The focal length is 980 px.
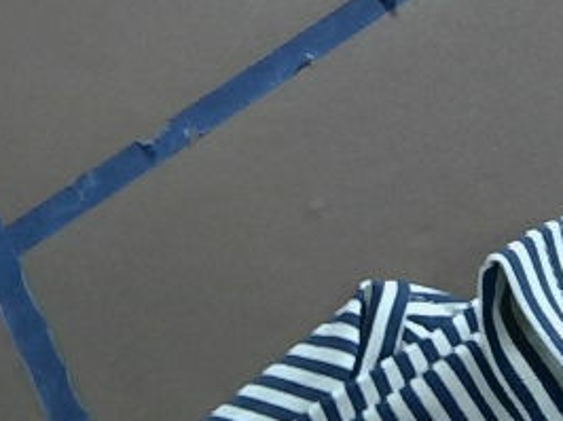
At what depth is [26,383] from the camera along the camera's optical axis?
264 mm

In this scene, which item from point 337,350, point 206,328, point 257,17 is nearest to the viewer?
point 337,350

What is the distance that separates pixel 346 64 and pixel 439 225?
53 millimetres

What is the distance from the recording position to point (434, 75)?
0.839 ft

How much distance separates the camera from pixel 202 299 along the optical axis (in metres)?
0.257

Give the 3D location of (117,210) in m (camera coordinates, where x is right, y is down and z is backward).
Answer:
(-0.044, 0.000, -0.271)

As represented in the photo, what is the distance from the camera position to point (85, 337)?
0.263 meters

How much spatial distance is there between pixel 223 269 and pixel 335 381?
4.9 cm

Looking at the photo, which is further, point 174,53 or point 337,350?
point 174,53

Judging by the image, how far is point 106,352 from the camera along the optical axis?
0.260 metres

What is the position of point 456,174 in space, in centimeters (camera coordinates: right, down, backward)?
(4.4, -0.9, -24.6)

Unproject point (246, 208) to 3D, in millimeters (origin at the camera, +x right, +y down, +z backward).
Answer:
(-9, -1, -261)

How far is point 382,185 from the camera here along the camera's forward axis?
0.825 feet

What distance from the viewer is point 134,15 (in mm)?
288

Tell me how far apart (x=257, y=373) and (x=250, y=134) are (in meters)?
0.063

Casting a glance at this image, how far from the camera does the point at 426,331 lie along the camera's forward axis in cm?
22.7

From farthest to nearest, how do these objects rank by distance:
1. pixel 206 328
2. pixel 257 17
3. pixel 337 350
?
1. pixel 257 17
2. pixel 206 328
3. pixel 337 350

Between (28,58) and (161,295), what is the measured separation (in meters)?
0.086

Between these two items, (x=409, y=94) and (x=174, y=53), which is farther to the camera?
(x=174, y=53)

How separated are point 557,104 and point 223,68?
93mm

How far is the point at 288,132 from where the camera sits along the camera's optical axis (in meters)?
0.263

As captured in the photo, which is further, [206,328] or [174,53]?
[174,53]

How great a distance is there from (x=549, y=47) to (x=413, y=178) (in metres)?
0.050
